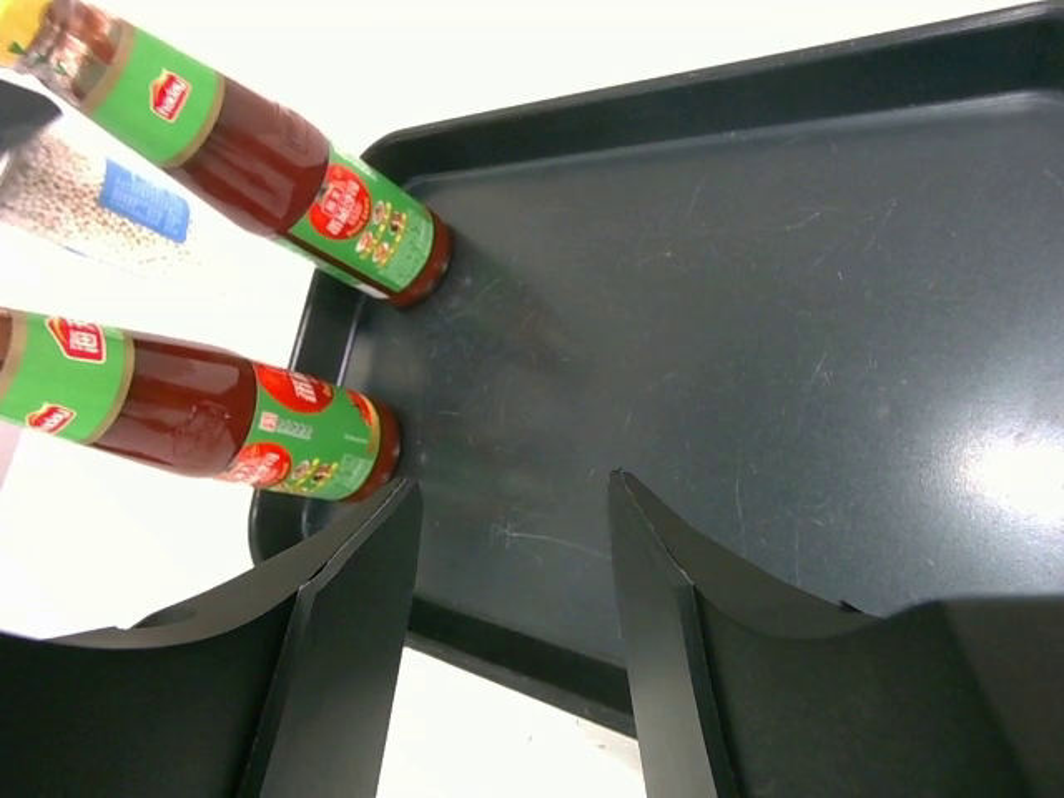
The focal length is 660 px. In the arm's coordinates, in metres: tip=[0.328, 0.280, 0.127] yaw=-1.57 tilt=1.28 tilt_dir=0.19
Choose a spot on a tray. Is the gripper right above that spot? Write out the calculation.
Tray: at (762, 286)
Where the gripper would land: (680, 544)
Gap right in the image ≈ 0.041 m
Gap up in the image ≈ 0.090 m
Image right, in the arm's axes = (cos(yaw), sin(yaw)) = (cos(-1.57), sin(-1.57)) = (0.001, -1.000)
Image up, in the arm's axes = (-sin(yaw), cos(yaw)) = (1.000, 0.001)
Move = gap right × image right + gap up × image up = 0.041 × (0.001, -1.000) + 0.090 × (1.000, 0.001) = (0.090, -0.041) m
Goal = tip + move = (0.328, 0.280) + (0.090, -0.041) = (0.418, 0.239) m
Length of the move = √(0.090² + (-0.041)²) = 0.099 m
Lined up (within 0.02 m)? 0.099 ≥ 0.02, so no
